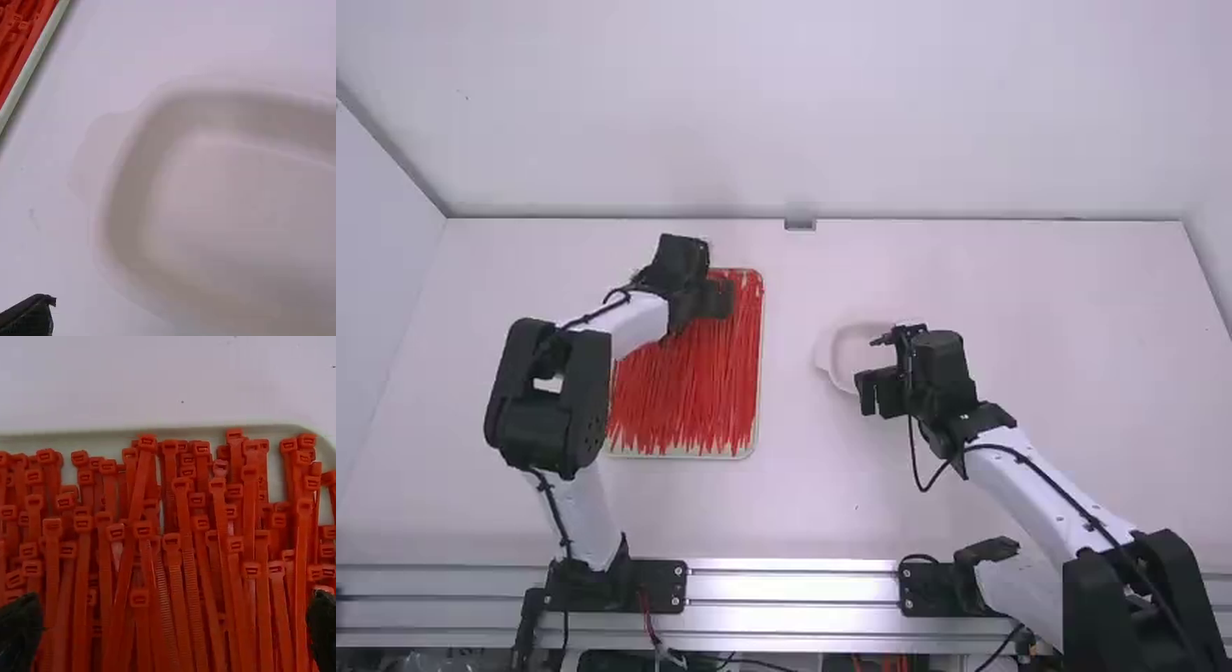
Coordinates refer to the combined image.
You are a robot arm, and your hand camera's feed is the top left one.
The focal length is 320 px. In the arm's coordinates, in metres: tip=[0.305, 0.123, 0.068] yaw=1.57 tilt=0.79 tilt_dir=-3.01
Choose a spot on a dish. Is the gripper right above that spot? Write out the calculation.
Dish: at (264, 217)
Going straight down, the gripper lands at: (225, 306)
Error right in the picture ≈ 0.027 m
Error up in the picture ≈ 0.055 m
Picture right, in the arm's axes = (cos(yaw), sin(yaw)) = (cos(1.57), sin(1.57)) = (0.001, 1.000)
Picture up, in the arm's axes = (-sin(yaw), cos(yaw)) = (-1.000, 0.001)
Move = error right × picture right + error up × picture up = 0.027 × (0.001, 1.000) + 0.055 × (-1.000, 0.001) = (-0.055, 0.027) m
Target = tip + move = (0.305, 0.123) + (-0.055, 0.027) = (0.250, 0.150) m
Distance to move = √((-0.055)² + 0.027²) = 0.061 m
Lined up (within 0.02 m)? 0.061 ≥ 0.02, so no
